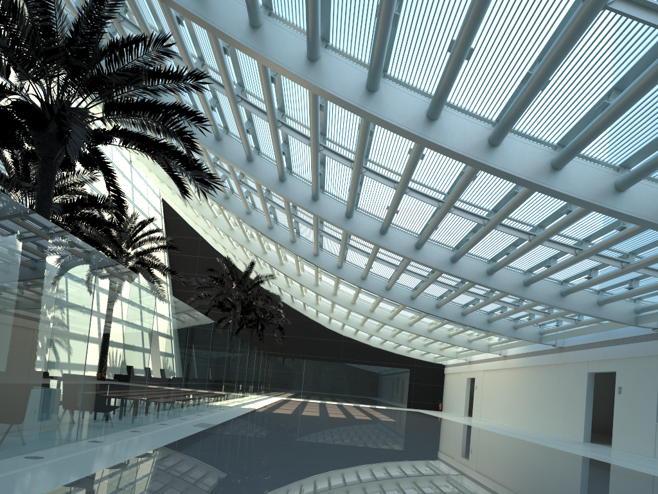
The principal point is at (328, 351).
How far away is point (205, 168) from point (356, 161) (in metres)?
2.83

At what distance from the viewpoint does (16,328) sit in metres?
5.89

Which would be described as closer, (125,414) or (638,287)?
(125,414)

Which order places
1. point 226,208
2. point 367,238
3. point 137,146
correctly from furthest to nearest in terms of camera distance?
point 226,208, point 367,238, point 137,146

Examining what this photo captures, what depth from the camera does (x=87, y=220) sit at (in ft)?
46.6

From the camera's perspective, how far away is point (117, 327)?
346 inches

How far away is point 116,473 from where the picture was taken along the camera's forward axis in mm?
5880

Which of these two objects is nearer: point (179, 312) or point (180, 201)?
point (179, 312)

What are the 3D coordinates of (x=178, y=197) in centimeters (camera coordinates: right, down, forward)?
(-874, -890, 3250)

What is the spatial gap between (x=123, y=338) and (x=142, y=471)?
11.8ft

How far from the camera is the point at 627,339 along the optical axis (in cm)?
1591

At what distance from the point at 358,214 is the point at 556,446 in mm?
8410

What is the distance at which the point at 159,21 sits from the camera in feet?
35.5

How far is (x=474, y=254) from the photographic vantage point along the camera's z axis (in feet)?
46.3

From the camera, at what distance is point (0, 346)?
5.64m

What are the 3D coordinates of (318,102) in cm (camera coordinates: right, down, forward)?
(-17, -410, 925)

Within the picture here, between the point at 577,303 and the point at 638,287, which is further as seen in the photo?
the point at 577,303

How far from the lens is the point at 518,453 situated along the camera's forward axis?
12.6 meters

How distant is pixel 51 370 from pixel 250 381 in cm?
1977

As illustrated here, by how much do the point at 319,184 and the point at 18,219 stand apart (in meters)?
8.32

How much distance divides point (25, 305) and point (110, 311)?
2396 millimetres

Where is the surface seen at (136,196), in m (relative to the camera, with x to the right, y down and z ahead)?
(-11.30, -9.08, 32.89)

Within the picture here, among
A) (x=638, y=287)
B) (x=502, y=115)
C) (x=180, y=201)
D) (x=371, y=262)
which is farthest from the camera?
(x=180, y=201)
